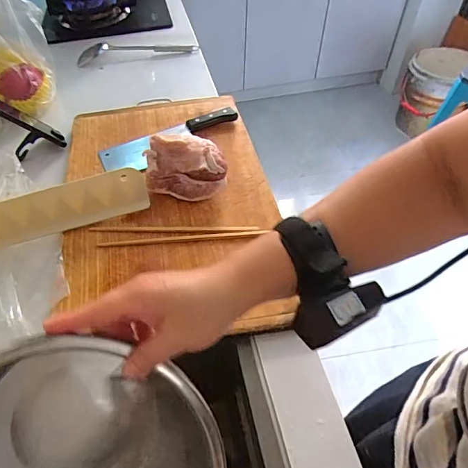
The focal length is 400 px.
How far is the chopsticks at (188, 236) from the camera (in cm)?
59.6
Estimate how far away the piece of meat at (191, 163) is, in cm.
64.5
